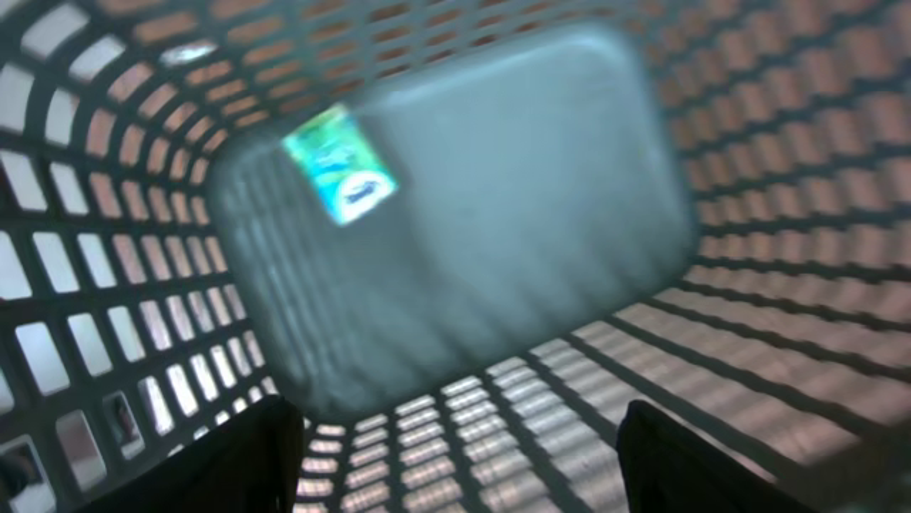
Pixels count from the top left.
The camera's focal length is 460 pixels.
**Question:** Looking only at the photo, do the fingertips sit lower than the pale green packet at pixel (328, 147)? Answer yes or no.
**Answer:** yes

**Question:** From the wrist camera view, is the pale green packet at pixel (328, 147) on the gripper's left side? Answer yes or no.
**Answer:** yes

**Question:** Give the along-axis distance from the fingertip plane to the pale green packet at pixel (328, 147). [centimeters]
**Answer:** around 25.5 centimeters

